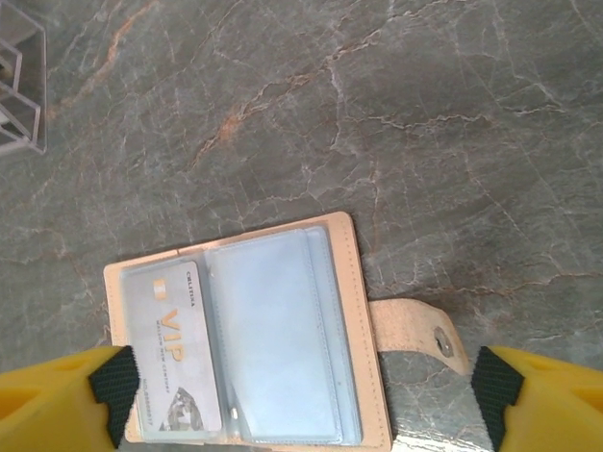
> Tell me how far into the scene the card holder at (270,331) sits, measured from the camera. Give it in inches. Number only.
7.0
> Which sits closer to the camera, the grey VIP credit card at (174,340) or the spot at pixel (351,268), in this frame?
spot at pixel (351,268)
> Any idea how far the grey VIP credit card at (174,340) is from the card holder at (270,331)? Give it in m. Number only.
0.059
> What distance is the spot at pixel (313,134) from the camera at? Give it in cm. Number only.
18.0
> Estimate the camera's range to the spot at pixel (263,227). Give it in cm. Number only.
19.0
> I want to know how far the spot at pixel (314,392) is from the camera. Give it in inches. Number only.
6.7
